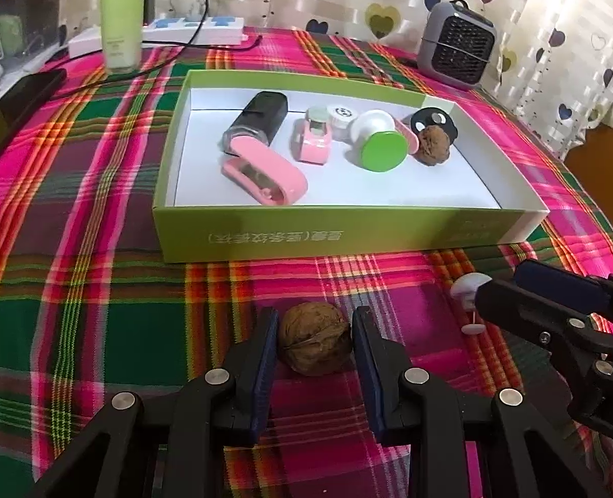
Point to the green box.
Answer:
[346,237]

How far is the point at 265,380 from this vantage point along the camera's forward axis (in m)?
0.083

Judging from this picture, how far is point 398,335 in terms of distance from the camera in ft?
0.448

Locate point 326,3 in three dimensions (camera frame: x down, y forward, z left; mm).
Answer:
(-427, 424, -32)

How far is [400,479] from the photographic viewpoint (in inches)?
3.74

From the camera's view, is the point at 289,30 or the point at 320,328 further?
the point at 289,30

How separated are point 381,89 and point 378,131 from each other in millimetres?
71

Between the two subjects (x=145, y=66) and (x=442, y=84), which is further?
(x=442, y=84)

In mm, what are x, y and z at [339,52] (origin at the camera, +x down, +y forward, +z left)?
(-286, 391, -47)

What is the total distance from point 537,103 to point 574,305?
909 millimetres

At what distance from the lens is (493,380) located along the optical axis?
0.128 m

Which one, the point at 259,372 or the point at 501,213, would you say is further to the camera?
the point at 501,213

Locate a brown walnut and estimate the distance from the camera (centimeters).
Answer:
[314,337], 10.4 centimeters

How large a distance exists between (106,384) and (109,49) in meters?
0.309

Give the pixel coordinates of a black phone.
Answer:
(4,122)

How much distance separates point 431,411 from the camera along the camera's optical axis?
64 millimetres

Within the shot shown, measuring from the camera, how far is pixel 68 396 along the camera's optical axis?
0.291ft

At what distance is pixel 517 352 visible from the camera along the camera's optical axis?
140 millimetres

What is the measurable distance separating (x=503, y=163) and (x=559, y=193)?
5.95 inches

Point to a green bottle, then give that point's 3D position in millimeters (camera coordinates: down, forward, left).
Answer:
(121, 7), at (-230, 196, 182)

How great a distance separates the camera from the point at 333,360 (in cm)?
10.5
